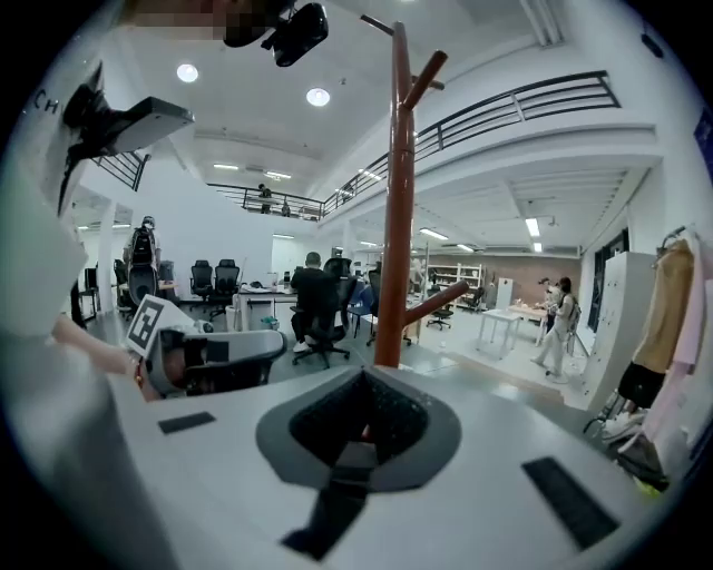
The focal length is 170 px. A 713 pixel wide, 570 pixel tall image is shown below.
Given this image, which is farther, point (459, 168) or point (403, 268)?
point (459, 168)

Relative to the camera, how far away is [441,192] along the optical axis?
92.74 inches

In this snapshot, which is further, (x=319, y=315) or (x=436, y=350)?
(x=436, y=350)

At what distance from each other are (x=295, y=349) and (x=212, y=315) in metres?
2.198

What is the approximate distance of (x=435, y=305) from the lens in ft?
0.687

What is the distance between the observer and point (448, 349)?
2.934 m

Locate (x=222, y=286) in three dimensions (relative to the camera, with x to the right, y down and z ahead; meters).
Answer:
(-2.955, 0.084, 3.030)

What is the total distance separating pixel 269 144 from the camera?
5.318 m

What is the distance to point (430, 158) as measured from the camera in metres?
2.136

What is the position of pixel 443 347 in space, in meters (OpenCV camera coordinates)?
(1.657, 1.284, 2.988)

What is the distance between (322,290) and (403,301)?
1.580 meters

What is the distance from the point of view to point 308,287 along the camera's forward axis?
5.788ft

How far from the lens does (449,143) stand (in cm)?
212.3

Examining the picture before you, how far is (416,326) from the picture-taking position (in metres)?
3.199

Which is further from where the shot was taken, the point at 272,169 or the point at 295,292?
the point at 272,169

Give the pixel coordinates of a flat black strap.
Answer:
(328, 500)

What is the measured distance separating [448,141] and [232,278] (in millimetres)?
4932

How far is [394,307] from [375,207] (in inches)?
141.69
